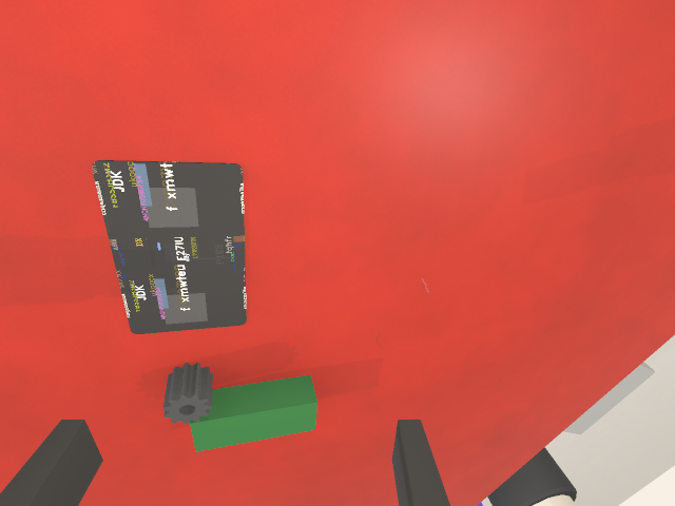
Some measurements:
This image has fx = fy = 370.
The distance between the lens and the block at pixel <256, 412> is 20cm.
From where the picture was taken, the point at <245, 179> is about 15cm away.
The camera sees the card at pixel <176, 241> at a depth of 16cm.
